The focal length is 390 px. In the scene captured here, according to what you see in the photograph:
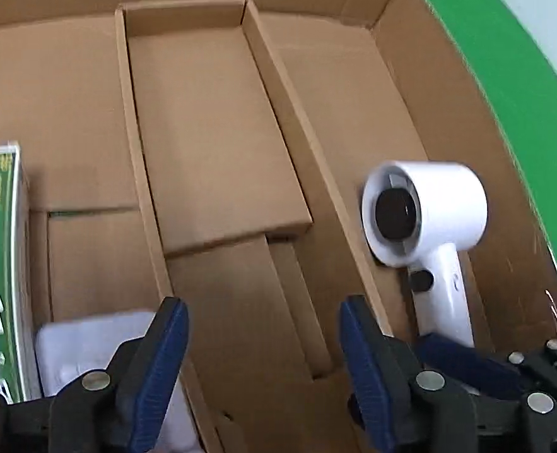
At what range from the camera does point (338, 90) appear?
0.273 metres

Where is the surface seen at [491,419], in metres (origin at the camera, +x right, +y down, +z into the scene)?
(0.046, 0.043, 0.068)

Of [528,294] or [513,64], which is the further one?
[513,64]

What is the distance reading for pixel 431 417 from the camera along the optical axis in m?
0.068

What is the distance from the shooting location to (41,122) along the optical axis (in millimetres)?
201

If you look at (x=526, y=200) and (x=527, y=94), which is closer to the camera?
(x=526, y=200)

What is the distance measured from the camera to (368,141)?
0.866 ft

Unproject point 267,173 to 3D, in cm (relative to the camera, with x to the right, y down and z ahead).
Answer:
(-0.6, -2.8, 20.6)

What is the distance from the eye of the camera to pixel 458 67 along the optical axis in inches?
9.37

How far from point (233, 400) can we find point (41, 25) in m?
0.286

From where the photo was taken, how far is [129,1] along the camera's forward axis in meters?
0.232

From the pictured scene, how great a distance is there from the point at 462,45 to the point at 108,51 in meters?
0.385

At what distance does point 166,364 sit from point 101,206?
5.24 inches

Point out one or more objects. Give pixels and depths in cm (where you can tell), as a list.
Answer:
- green cloth [544,72]: 45.5 cm
- white hair dryer [428,233]

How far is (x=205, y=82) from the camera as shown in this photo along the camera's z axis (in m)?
0.216

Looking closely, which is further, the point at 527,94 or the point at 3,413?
the point at 527,94

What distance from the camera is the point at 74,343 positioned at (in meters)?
0.154

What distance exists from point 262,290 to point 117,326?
0.073 meters
